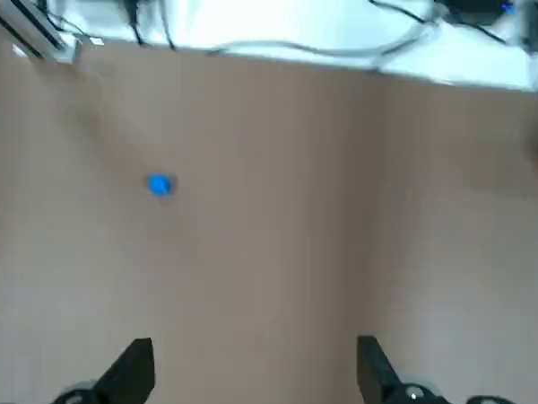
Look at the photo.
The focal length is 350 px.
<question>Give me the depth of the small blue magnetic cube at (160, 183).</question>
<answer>46.8 cm</answer>
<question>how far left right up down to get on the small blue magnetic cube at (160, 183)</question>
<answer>left 15.1 cm, up 6.3 cm</answer>
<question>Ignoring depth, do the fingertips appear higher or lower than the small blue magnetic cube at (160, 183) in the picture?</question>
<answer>lower</answer>
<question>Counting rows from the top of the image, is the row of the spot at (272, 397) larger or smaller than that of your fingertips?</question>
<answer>larger</answer>
